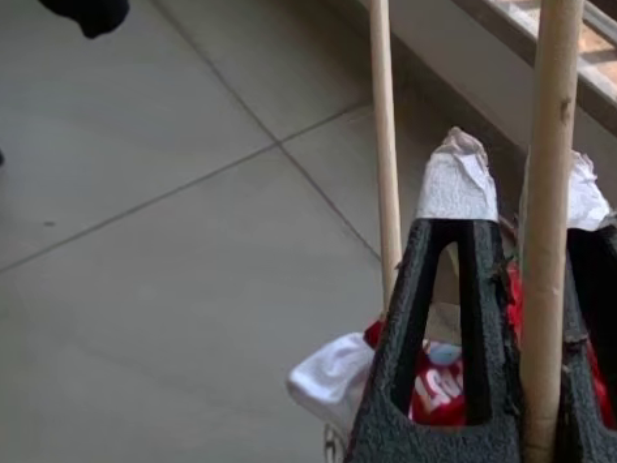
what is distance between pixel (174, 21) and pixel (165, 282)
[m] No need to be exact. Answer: 0.55
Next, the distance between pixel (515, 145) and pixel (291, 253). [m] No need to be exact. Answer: 0.35
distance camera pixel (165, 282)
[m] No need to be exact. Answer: 1.17
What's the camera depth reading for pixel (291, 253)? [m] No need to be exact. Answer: 1.18
